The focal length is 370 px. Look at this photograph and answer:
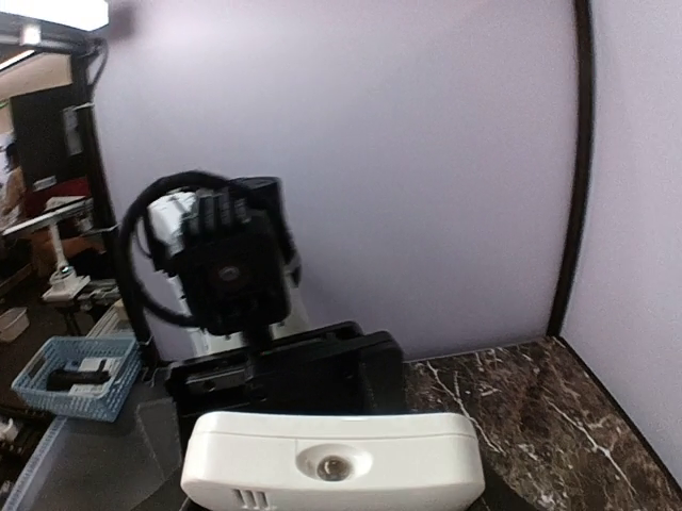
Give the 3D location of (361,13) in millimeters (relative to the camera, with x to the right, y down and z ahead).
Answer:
(54, -425, 541)

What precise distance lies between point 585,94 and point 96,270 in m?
1.698

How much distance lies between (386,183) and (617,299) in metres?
0.543

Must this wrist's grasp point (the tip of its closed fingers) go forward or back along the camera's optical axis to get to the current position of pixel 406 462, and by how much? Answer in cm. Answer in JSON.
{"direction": "back", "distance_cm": 3.5}

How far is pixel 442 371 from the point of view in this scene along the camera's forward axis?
740 mm

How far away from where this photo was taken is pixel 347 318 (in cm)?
77.4

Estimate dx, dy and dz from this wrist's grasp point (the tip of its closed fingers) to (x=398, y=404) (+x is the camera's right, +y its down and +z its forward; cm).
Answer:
(2.8, 1.0, 5.0)

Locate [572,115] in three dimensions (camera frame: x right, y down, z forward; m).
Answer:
(0.522, -0.305, 0.631)

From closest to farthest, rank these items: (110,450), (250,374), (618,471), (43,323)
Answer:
(250,374), (618,471), (110,450), (43,323)

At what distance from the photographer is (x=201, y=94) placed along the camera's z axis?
578 millimetres

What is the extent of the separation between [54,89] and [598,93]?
3.862ft

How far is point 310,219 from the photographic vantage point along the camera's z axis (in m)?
0.687

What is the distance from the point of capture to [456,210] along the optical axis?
0.698 metres

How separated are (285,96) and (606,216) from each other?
2.261 ft

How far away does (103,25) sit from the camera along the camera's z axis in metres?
0.456

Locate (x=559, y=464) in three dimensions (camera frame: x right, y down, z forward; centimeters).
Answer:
(38.8, 35.3, 46.5)

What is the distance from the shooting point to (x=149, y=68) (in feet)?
1.797

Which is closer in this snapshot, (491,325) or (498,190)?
(498,190)

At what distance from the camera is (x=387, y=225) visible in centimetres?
70.0

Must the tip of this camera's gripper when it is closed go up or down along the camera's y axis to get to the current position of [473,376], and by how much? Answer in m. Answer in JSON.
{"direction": "down", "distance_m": 0.203}

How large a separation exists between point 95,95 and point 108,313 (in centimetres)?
74.6

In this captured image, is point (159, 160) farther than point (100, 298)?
No

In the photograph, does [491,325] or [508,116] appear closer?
[508,116]

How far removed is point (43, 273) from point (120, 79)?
10.539 feet

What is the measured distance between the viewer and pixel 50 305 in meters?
1.091

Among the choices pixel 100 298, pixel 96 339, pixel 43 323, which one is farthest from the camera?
pixel 43 323

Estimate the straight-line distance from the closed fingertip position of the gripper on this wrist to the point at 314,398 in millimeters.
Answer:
75
